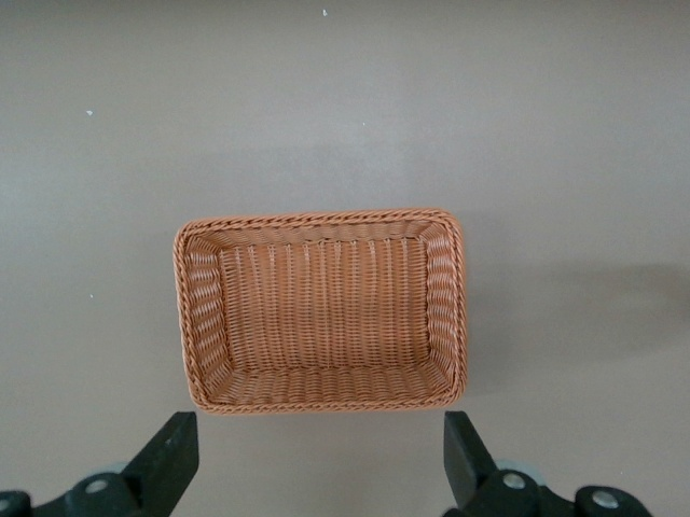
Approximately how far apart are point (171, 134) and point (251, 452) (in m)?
0.448

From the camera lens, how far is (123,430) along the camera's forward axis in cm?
58.7

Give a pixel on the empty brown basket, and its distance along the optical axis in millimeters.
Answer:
(199, 324), 519 millimeters

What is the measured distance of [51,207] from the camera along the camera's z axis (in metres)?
0.555

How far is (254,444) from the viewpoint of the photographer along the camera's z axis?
58.4 centimetres

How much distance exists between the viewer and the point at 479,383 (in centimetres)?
56.7

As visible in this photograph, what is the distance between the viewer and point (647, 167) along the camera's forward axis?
530 millimetres

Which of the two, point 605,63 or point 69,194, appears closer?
point 605,63

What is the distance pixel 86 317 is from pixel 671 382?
80.2cm

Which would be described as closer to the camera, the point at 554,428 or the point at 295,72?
the point at 295,72

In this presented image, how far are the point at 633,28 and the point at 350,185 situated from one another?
39.8cm

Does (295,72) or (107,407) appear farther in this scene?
(107,407)

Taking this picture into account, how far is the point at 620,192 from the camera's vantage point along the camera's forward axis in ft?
1.753

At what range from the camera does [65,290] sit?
0.567m

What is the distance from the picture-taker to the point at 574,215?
53.9cm

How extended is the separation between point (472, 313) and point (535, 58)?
333 mm

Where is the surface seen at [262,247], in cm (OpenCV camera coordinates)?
(-11.2, -2.1, 54.8)

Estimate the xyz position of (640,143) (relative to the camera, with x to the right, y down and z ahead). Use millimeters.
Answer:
(373, -152, 527)
